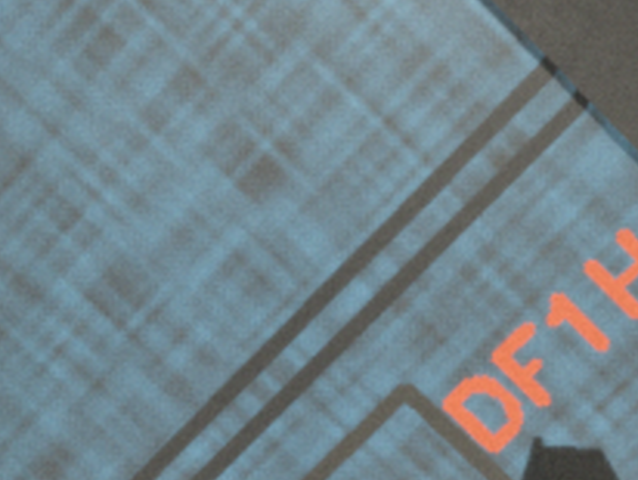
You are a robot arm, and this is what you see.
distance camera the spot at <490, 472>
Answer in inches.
7.7 inches
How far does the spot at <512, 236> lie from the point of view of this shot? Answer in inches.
7.5 inches
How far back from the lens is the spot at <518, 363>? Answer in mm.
194 millimeters
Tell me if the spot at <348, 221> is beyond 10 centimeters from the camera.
Yes
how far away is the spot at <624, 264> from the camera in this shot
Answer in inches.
7.6 inches
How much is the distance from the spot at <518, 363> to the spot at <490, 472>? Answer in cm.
2.0 centimeters
